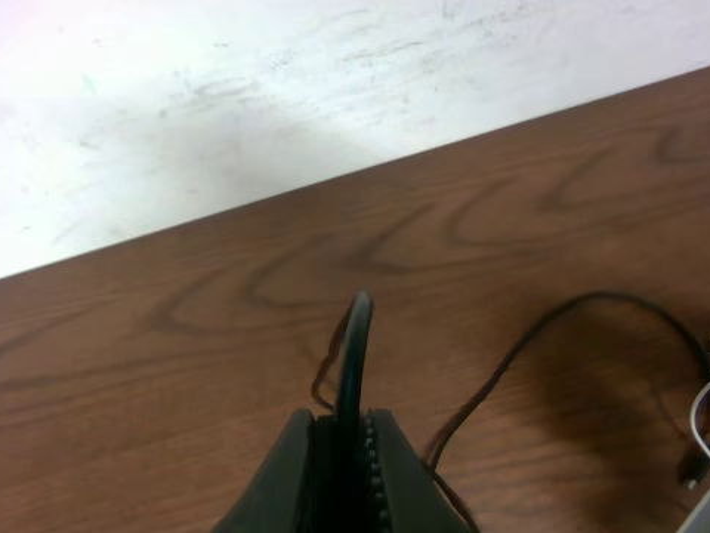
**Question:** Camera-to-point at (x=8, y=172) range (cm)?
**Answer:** 37.8 centimeters

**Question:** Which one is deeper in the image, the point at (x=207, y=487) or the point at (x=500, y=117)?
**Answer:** the point at (x=500, y=117)

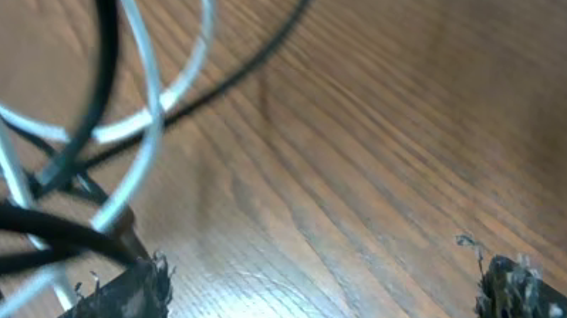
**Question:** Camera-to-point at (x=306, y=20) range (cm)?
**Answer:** 28.4 centimeters

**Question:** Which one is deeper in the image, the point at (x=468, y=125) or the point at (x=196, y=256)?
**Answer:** the point at (x=196, y=256)

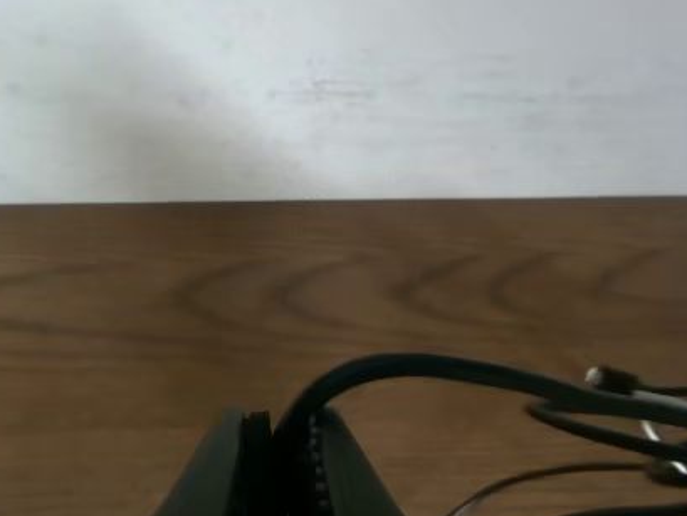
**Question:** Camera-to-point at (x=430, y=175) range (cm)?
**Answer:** 53.6 centimeters

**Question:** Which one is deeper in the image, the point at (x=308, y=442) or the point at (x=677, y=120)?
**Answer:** the point at (x=677, y=120)

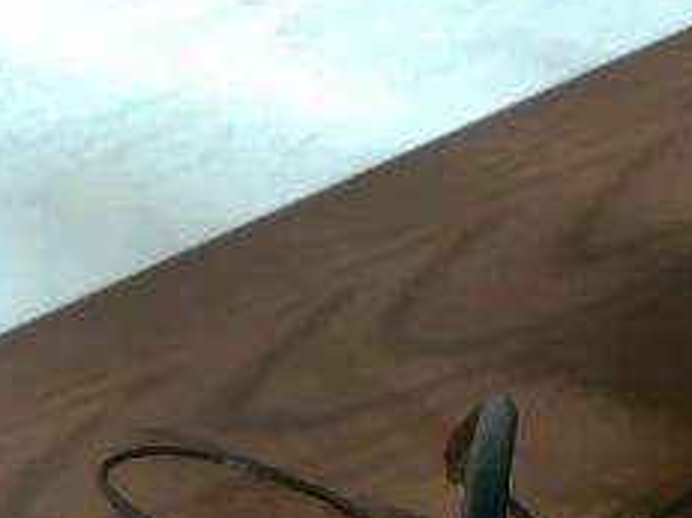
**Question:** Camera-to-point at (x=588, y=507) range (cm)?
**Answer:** 43.7 centimeters

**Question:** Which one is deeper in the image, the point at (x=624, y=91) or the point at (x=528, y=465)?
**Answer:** the point at (x=624, y=91)

